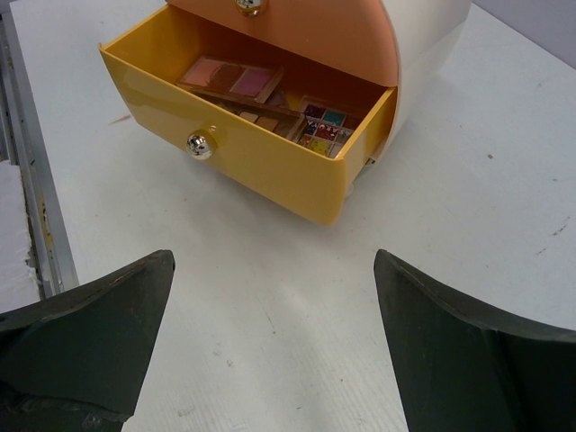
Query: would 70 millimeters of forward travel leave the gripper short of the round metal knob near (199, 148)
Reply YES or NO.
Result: YES
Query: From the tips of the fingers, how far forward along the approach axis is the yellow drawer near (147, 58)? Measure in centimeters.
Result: ~22.5 centimeters
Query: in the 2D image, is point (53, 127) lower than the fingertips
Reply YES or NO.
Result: NO
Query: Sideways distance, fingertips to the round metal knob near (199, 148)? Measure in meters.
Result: left by 0.061 meters
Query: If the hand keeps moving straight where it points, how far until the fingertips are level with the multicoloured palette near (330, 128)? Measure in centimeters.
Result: ~18.0 centimeters
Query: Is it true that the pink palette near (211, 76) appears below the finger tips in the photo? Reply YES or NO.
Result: NO
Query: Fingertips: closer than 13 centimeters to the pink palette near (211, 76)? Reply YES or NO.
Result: NO
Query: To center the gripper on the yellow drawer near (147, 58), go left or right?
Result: left
